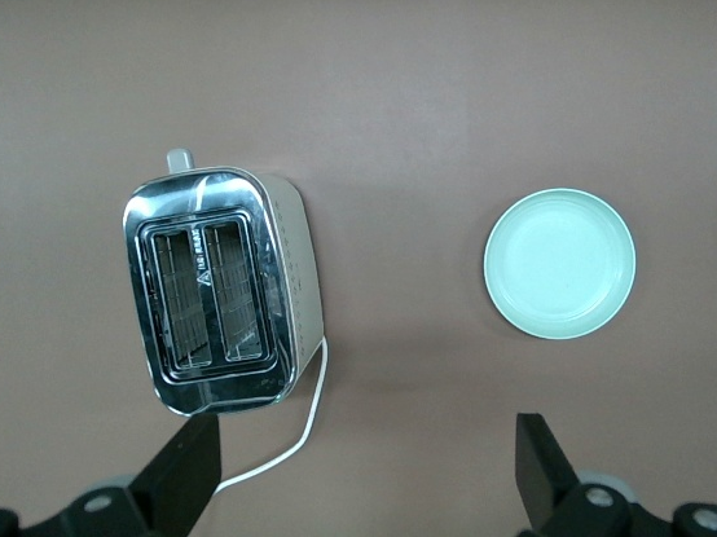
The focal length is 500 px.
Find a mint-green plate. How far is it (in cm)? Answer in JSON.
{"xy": [559, 258], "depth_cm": 67.1}
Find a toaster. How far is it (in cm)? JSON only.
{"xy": [220, 251], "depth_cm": 53.0}
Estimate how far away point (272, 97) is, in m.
0.668
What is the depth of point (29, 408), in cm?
69.9
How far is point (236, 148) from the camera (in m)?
0.673
